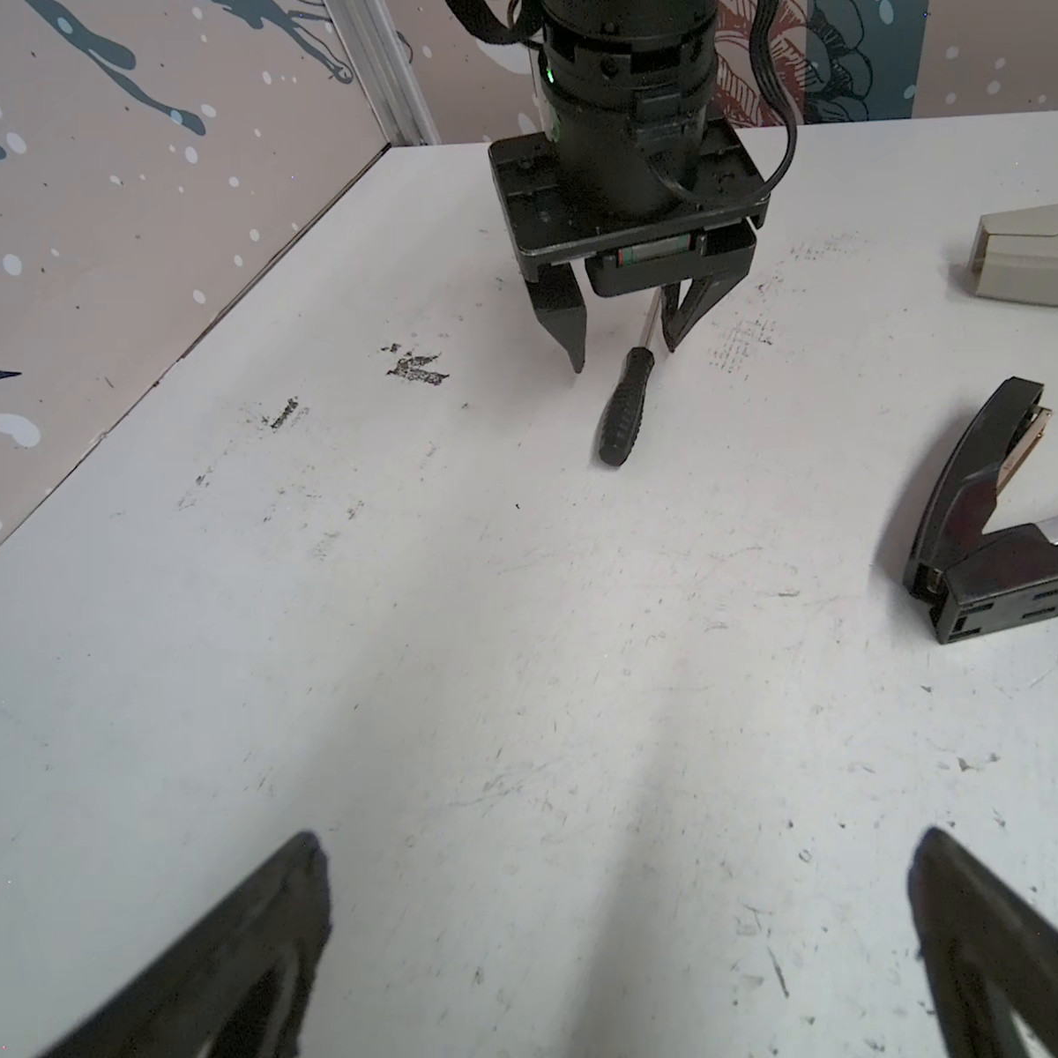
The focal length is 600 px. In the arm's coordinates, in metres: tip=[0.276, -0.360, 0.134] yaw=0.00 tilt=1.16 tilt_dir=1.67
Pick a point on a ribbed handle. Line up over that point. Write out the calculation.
Ribbed handle: pixel (619, 431)
Spot straight below the gripper: (694, 942)
Error right in the picture ≈ -0.016 m
Error up in the picture ≈ 0.199 m
Picture right, in the arm's axes = (cos(yaw), sin(yaw)) = (cos(0.00), sin(0.00)) = (1.000, 0.000)
Picture up, in the arm's axes = (-sin(yaw), cos(yaw)) = (0.000, 1.000)
Move = error right × picture right + error up × picture up = -0.016 × (1.000, 0.000) + 0.199 × (0.000, 1.000) = (-0.016, 0.199) m
New position = tip + move = (0.276, -0.360) + (-0.016, 0.199) = (0.260, -0.161) m
Length of the move = √((-0.016)² + 0.199²) = 0.200 m
Lined up already (within 0.02 m)? 0.200 ≥ 0.02, so no
